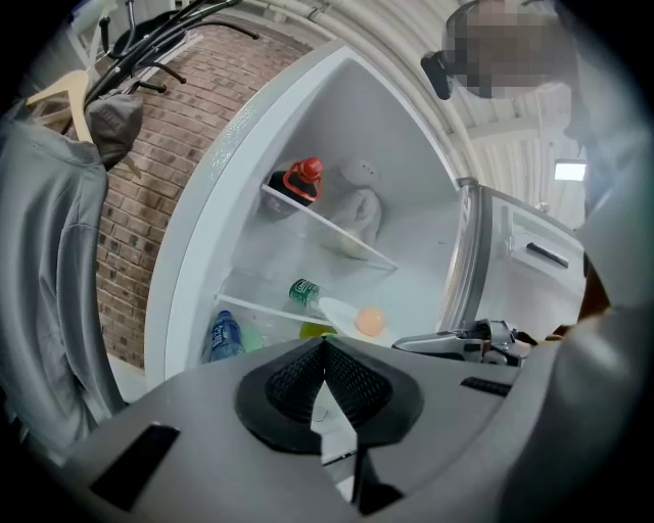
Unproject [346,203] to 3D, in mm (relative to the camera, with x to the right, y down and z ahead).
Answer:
(69, -189, 483)

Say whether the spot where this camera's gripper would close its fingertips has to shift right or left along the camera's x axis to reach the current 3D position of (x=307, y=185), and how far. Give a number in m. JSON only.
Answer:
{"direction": "left", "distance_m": 0.039}

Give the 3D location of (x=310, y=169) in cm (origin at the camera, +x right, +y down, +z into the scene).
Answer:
(-2.4, -14.4, 21.9)

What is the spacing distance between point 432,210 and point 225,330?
623 mm

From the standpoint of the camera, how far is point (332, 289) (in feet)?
2.12

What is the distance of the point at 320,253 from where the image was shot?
2.011 feet

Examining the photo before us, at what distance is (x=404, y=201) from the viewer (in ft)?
1.46

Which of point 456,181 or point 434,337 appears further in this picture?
point 456,181

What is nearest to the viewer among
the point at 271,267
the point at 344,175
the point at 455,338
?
the point at 455,338

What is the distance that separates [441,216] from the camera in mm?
359

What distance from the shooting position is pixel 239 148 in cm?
9.3

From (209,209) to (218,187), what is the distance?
17mm

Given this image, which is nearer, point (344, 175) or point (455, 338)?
point (455, 338)

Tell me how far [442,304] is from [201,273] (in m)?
0.42

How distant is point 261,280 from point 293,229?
8.57 inches

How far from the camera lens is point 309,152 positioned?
1.269ft

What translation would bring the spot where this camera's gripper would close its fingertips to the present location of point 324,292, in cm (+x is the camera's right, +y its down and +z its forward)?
(-1.4, 7.8, 53.0)

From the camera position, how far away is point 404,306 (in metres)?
0.38

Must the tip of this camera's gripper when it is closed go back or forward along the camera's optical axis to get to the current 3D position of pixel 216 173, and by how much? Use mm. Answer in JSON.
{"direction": "back", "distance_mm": 22}

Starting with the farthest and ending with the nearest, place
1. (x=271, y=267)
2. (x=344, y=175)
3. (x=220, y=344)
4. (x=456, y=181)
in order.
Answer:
(x=271, y=267)
(x=344, y=175)
(x=456, y=181)
(x=220, y=344)

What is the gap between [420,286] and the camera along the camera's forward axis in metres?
0.36

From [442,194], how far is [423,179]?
0.248ft

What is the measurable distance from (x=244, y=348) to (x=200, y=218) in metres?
0.35

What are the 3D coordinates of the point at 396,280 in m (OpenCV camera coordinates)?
(0.205, 0.055, 0.421)

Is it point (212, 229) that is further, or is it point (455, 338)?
point (455, 338)

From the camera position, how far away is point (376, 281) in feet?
1.57

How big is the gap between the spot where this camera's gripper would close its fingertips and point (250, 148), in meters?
0.16
